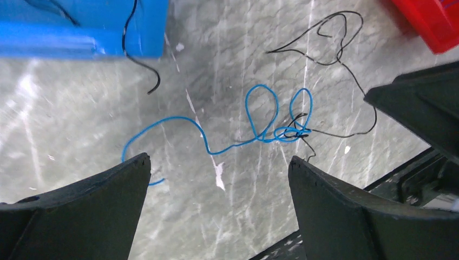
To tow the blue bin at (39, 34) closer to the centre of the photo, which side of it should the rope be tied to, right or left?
right

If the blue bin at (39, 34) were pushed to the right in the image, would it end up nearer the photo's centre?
yes

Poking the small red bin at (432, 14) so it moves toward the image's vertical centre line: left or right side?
right

